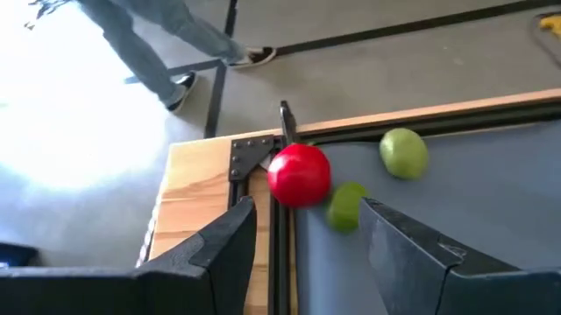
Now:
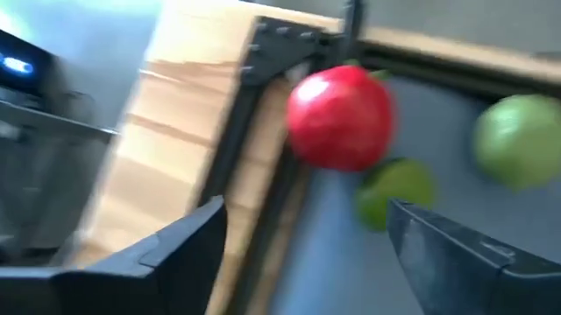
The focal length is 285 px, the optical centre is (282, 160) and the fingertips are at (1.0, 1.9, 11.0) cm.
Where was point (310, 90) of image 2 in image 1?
[276, 164]
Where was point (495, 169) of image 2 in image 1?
[396, 170]
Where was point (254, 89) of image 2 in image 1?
[242, 183]
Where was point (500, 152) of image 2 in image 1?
[393, 161]
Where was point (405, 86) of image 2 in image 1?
[328, 147]
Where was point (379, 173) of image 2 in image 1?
[333, 194]
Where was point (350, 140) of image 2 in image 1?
[308, 181]
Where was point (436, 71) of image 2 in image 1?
[342, 134]
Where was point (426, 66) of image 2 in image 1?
[336, 134]
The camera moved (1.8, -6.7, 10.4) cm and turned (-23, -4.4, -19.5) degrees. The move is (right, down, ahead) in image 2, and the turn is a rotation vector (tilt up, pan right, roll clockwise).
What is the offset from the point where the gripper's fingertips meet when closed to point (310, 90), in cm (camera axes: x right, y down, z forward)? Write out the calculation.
Same point in image 1: (276, 164)
Lens distortion: small
With the camera's turn undone = (276, 164) rotated by (23, 4.4, 19.5) degrees = (318, 47)
Disparity in y = 47 − 90 = -43 px
Pixels from centre = 47 − 160 = -113 px
Depth = (focal length × move down − pixels from centre × move ahead) / disparity = (285 × (-6.7) − (-113) × 10.4) / (-43) = (-1909.5 − (-1175.2)) / (-43) = -734.3 / (-43) = 17.1 cm
Right of the camera = (x − centre x) × depth / focal length = (310 − 282) × 17.1 / 285 = 1.7 cm
Down from the camera = (y − centre y) × depth / focal length = (90 − 160) × 17.1 / 285 = -4.2 cm
From the fingertips = (right, down, depth) − fingertips = (1.7, -4.2, 17.1) − (1.0, 1.9, 11.0) = (0.7, -6.1, 6.1) cm
Between the fingers? no
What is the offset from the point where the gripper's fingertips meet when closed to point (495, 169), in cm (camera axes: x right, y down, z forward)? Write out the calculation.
Same point in image 1: (396, 170)
Lens distortion: small
With the camera's turn undone = (396, 170) rotated by (23, 4.4, 19.5) degrees = (437, 98)
Disparity in y = 98 − 169 = -71 px
Pixels from centre = 98 − 160 = -62 px
Depth = (focal length × move down − pixels from centre × move ahead) / disparity = (285 × (-6.7) − (-62) × 10.4) / (-71) = (-1909.5 − (-644.8)) / (-71) = -1264.7 / (-71) = 17.8 cm
Right of the camera ≈ 13.5 cm
Down from the camera ≈ 0.5 cm
From the fingertips = (right, down, depth) − fingertips = (13.5, 0.5, 17.8) − (1.0, 1.9, 11.0) = (12.5, -1.4, 6.8) cm
Between the fingers? no
